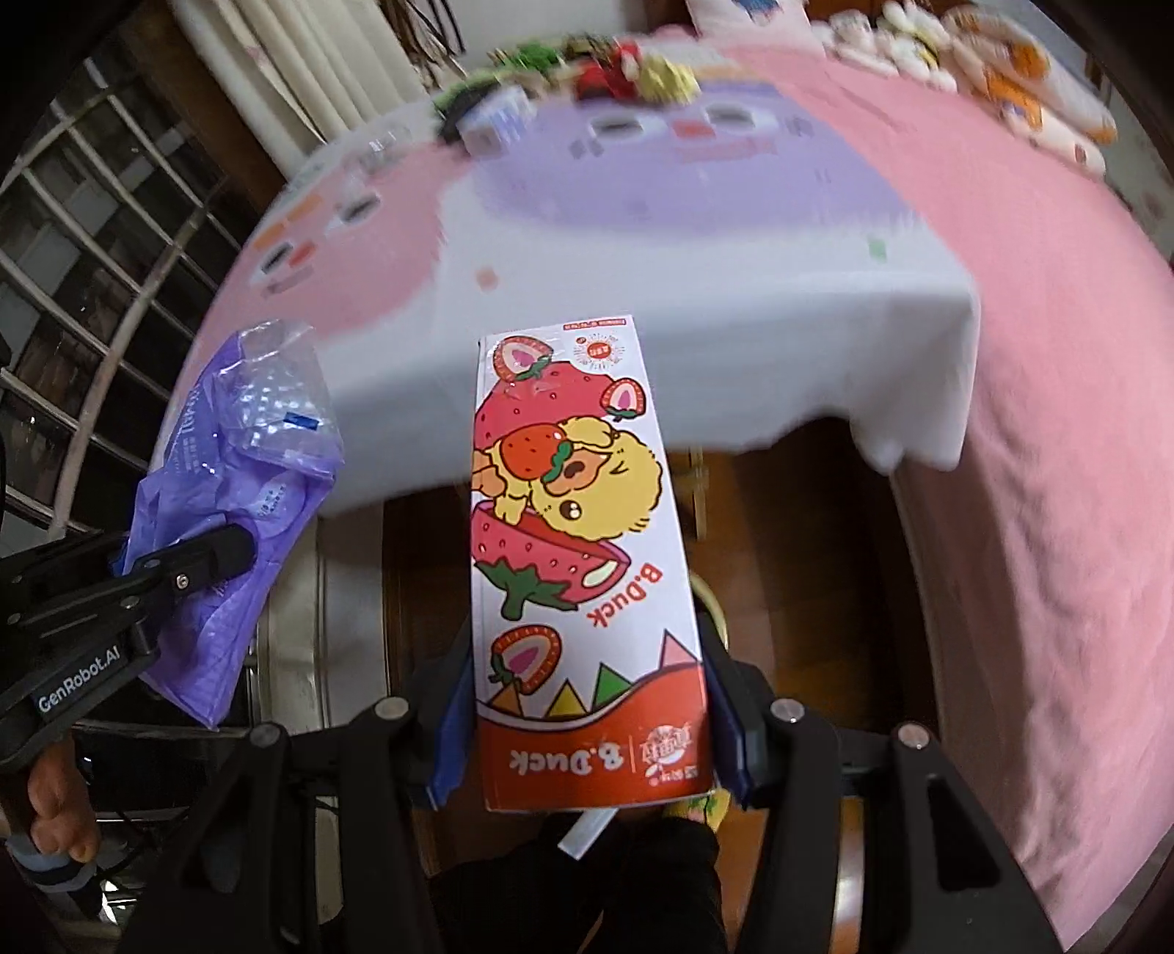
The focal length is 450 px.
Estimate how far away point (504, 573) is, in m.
0.101
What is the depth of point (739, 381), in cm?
24.7
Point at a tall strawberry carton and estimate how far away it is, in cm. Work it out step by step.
Location: (571, 527)
Edges: (469, 579), (684, 556)
Span in the image = sqrt((684 - 469)^2 + (579 - 556)^2) = 216 px
True span ≈ 4.9 cm
Depth = focal length * true span / span in the image = 450 * 4.9 / 216 = 10.2 cm
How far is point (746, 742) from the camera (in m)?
0.067
